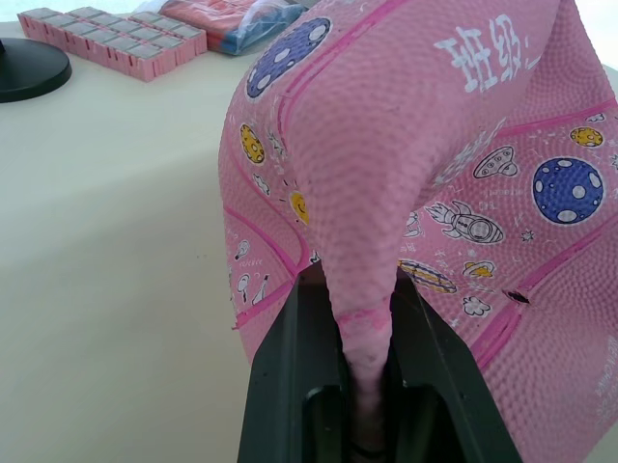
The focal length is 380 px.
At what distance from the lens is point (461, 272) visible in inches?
4.98

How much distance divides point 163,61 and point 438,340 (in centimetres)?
37.0

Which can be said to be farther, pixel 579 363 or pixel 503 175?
pixel 503 175

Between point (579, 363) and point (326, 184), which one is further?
point (579, 363)

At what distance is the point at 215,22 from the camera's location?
1.271ft

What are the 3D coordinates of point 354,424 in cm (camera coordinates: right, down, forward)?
(0.8, 3.2, 6.3)

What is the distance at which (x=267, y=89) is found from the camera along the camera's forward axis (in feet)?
0.279

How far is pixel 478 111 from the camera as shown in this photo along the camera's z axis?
0.076 meters

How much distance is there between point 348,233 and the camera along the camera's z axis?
61 mm

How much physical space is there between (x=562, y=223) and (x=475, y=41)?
0.087 meters

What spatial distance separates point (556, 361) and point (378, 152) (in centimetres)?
8.0

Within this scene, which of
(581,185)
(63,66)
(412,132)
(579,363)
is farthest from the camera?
(63,66)

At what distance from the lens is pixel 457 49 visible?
0.234ft

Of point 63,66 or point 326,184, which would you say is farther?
point 63,66

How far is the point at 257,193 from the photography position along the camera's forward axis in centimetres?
12.0

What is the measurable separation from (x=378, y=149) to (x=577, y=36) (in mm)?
121

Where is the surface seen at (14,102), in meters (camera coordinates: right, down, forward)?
(-0.233, -0.102, 0.295)

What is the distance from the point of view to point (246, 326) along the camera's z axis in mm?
127

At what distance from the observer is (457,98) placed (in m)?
0.069

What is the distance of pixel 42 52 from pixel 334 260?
0.396 metres

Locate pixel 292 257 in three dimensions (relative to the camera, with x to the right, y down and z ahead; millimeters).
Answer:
(-5, 8, 119)

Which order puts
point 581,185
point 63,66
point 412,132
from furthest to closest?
point 63,66 > point 581,185 > point 412,132

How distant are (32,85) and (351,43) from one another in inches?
12.88
